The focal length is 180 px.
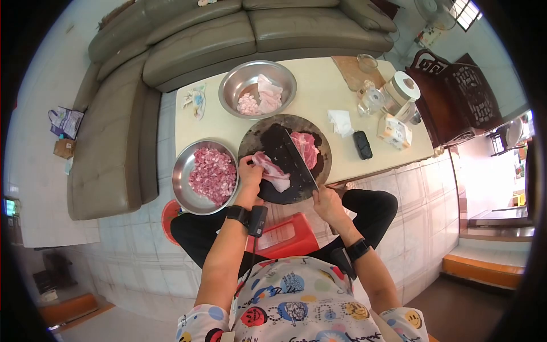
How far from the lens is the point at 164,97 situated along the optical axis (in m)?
1.27

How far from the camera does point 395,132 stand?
554 millimetres

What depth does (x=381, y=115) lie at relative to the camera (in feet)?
2.13

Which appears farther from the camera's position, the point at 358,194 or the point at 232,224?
the point at 358,194

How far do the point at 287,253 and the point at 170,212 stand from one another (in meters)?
0.74

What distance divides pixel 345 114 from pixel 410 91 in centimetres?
30.9

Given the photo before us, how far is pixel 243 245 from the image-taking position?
0.36 meters

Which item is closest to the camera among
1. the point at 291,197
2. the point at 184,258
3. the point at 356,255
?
the point at 356,255

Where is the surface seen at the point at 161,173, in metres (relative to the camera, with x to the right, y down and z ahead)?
(-0.826, -0.054, 1.124)

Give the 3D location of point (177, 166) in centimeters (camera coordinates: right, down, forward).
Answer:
(-36.7, -5.3, 60.8)

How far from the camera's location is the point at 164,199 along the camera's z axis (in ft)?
3.69

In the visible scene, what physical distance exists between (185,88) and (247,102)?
340 mm

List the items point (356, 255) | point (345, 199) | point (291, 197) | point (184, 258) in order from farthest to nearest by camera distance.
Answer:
point (184, 258)
point (345, 199)
point (291, 197)
point (356, 255)

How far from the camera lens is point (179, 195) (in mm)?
585

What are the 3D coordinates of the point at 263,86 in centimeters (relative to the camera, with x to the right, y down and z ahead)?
(-3.6, -38.3, 64.7)

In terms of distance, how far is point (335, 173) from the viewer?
0.63 m

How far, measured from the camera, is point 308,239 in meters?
0.59

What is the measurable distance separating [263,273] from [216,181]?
13.17 inches

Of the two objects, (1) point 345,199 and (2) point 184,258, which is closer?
(1) point 345,199

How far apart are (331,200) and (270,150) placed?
0.27m

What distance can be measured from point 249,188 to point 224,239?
0.15m

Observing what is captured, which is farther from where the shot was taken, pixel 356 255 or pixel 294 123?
pixel 294 123

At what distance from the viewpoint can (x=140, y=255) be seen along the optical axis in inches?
38.92
